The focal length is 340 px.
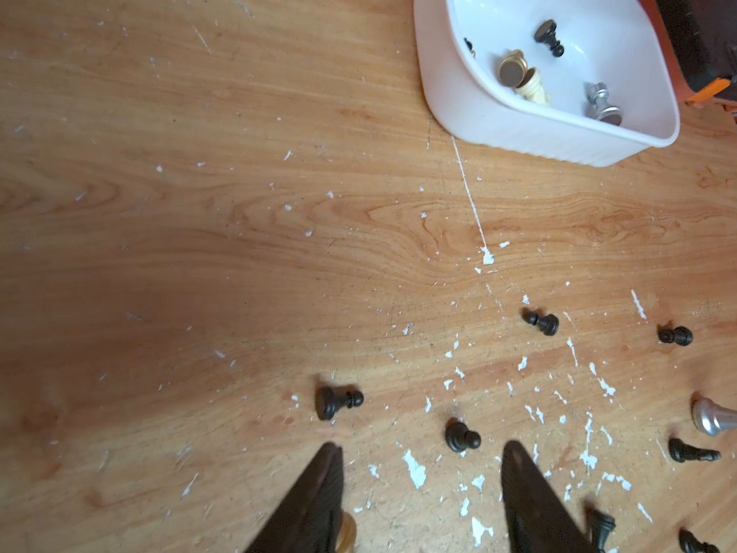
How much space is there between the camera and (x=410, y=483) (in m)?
0.198

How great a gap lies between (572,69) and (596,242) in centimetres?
18.1

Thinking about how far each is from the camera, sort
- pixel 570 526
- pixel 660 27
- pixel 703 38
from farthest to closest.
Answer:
pixel 660 27 > pixel 703 38 > pixel 570 526

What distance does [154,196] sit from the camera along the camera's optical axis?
0.626ft

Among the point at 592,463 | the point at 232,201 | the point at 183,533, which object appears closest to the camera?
the point at 183,533

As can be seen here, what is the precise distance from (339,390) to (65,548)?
11.4 centimetres

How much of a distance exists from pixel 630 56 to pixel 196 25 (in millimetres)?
377

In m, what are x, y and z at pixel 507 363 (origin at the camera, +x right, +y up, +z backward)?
(0.099, -0.057, -0.234)

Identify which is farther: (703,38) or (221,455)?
(703,38)

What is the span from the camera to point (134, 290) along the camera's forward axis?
18.0 cm

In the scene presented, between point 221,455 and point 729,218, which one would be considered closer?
point 221,455

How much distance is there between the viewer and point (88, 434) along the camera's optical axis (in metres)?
0.165

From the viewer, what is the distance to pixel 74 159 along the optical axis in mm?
184

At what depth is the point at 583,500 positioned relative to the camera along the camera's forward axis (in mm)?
230

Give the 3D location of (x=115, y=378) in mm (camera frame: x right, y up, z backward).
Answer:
(-107, -41, -171)

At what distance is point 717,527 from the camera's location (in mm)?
265

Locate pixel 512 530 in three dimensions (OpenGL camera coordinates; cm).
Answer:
(3.6, -5.8, -8.2)

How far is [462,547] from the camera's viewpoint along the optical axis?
198 mm

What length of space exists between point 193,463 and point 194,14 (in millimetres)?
230

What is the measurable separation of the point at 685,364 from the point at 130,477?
427 millimetres

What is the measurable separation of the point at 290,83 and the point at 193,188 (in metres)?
0.089

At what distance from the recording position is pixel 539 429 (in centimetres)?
23.0

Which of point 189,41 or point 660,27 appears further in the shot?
point 660,27
